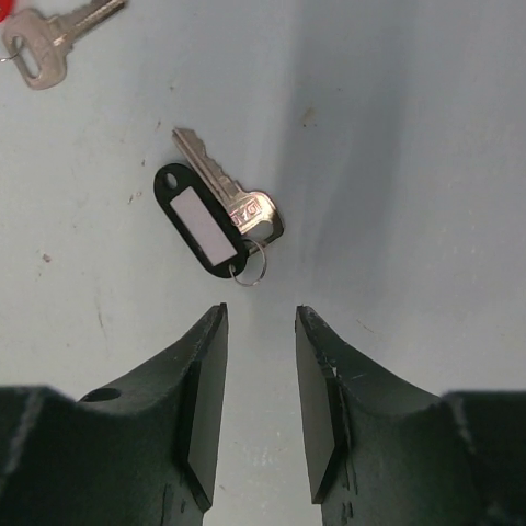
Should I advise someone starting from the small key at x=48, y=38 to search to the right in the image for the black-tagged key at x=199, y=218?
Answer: Yes.
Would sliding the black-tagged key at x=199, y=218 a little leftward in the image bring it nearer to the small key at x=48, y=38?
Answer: Yes.
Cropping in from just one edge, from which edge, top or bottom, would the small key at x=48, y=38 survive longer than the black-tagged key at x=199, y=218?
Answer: Bottom.
